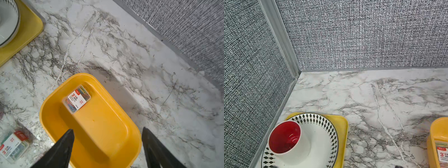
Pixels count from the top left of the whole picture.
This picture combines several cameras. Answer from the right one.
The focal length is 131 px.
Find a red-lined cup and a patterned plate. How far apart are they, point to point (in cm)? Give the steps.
Red-lined cup: at (284, 139), depth ≈ 34.1 cm
Patterned plate: at (316, 161), depth ≈ 33.6 cm
Gap in the image plane ≈ 9.9 cm
Depth gap = 34.1 − 33.6 = 0.5 cm
Total distance = √(gap in the image plane² + depth gap²) = √(9.9² + 0.5²) = 9.9 cm
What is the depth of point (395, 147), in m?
0.340
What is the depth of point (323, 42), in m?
0.557
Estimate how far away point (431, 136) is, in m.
0.287
